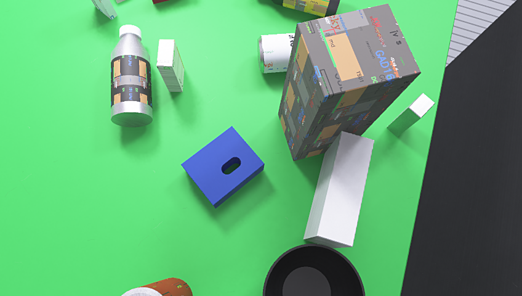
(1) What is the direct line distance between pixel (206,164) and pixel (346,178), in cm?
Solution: ~17.6 cm
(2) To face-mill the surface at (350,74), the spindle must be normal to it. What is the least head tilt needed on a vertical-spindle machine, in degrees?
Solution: ~0°
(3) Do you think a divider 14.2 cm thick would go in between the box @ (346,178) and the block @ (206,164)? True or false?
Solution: False
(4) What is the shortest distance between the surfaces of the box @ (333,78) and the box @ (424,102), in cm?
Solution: ~5.8 cm
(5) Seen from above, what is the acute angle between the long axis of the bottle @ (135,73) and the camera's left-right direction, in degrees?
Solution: ~82°
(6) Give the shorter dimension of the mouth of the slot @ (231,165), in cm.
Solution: ~1.5 cm
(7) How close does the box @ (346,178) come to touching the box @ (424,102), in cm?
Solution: ~7.6 cm
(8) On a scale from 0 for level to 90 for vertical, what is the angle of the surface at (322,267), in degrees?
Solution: ~43°
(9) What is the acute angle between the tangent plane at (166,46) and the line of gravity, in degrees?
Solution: ~90°
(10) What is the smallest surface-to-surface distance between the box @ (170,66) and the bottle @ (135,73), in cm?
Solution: ~2.0 cm
